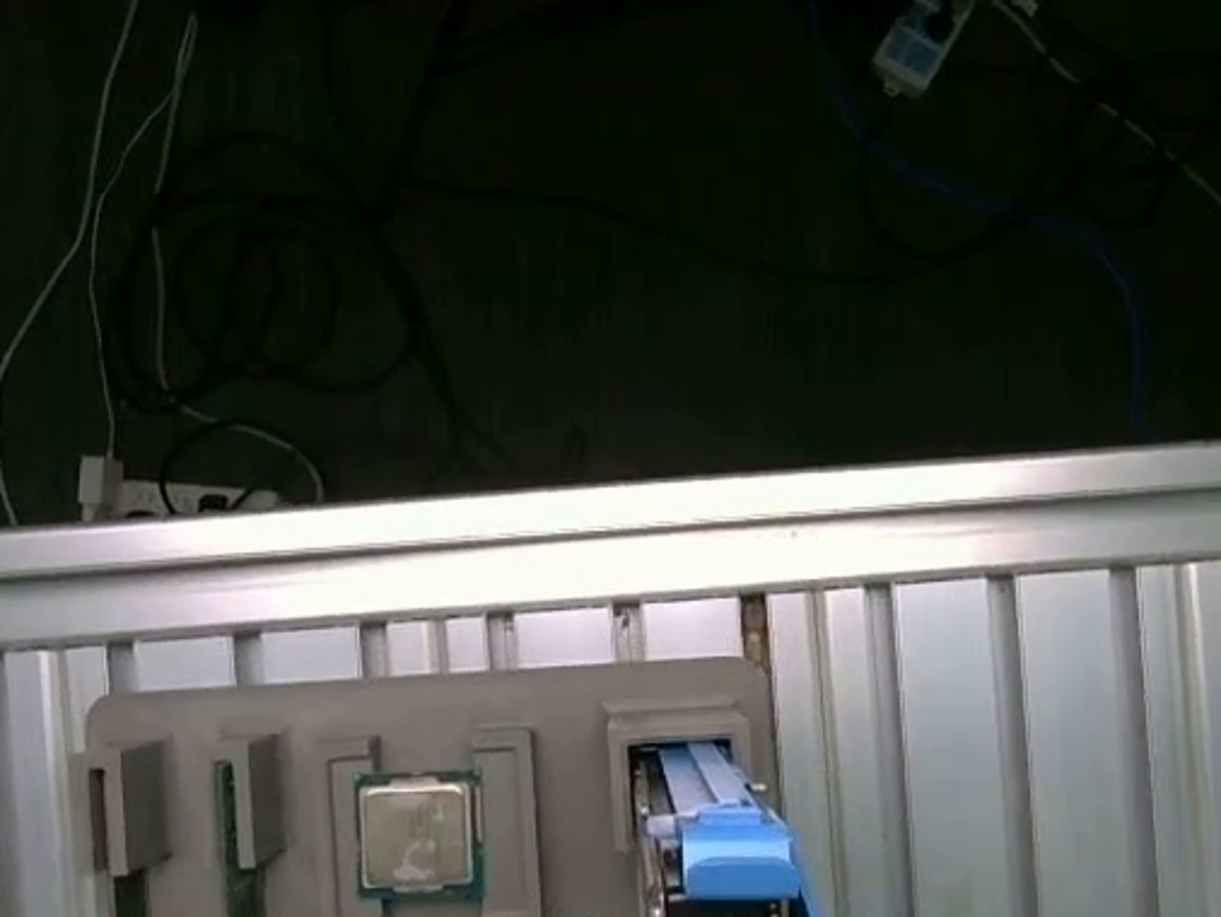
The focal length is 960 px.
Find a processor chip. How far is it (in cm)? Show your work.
Location: (418, 843)
Endpoints: (418, 775), (418, 894)
Size in pixels = 894 - 775 = 119 px
True size ≈ 3.5 cm
Depth = focal length · true size / size in pixels = 960 · 3.5 / 119 = 28.2 cm
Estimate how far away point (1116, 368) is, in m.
1.14
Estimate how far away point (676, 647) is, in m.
0.30
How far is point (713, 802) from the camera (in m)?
0.20
